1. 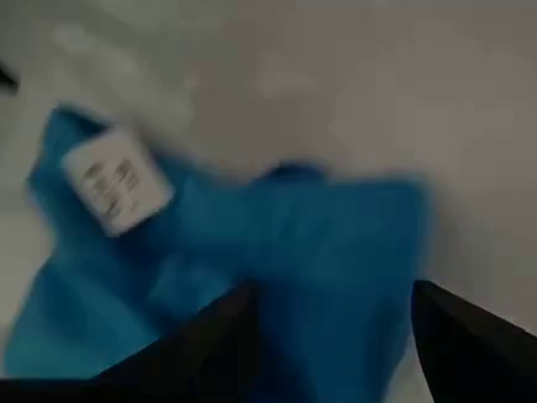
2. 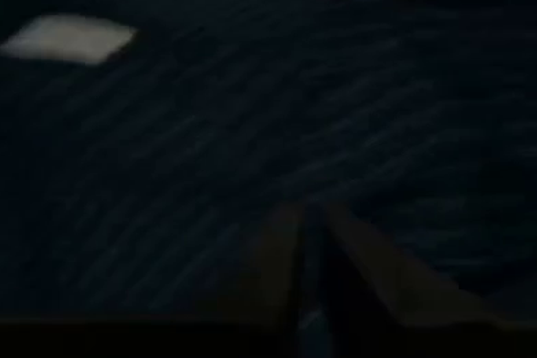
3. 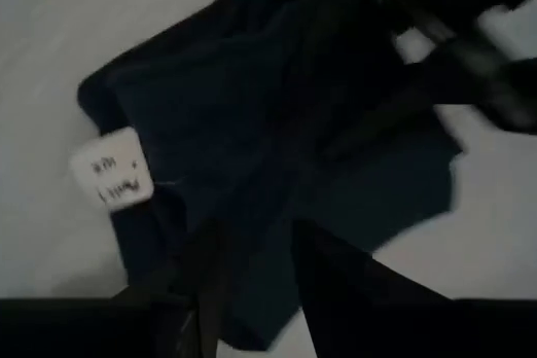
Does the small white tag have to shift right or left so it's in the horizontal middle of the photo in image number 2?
right

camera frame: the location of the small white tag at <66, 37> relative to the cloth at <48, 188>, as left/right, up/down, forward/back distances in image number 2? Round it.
right by 0 inches, up by 4 inches, forward by 0 inches

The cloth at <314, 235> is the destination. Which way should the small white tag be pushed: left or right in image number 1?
right

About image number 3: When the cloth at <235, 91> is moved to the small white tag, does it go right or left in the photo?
left

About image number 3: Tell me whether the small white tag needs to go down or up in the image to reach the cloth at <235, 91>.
up

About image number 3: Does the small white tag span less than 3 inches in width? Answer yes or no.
yes

